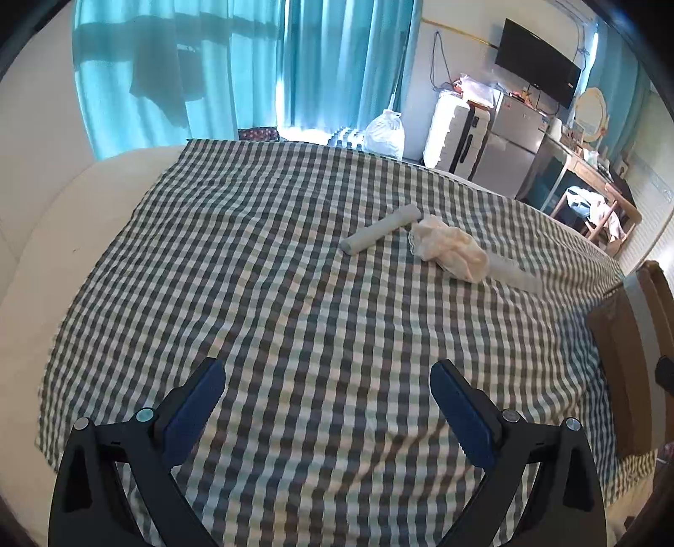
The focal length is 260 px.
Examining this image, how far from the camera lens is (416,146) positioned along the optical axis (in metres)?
1.687

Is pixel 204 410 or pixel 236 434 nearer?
pixel 204 410

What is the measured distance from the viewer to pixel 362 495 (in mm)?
156

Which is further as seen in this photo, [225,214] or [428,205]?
[428,205]

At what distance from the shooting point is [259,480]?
158mm

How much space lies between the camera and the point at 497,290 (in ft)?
0.918

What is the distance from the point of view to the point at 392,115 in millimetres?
1204

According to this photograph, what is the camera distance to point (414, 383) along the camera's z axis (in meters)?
0.216

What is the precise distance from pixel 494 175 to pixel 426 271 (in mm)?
1649

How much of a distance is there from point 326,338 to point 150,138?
925 mm

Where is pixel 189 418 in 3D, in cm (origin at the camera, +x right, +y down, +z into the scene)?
(-4.6, 4.4, 7.1)

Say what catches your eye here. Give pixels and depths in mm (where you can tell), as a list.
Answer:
- crumpled cream rag (449, 248): 270 mm
- checked cloth (274, 274): 271 mm
- clear plastic tube (516, 274)
- white cylinder (381, 229): 312 mm

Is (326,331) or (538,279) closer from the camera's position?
(326,331)

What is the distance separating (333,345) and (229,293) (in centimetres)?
11.8

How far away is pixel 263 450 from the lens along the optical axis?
0.176 metres

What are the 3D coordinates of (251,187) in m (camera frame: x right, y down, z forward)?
(-0.108, -0.145, 0.344)

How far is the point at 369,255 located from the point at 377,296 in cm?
5.5

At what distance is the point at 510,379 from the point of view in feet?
0.706
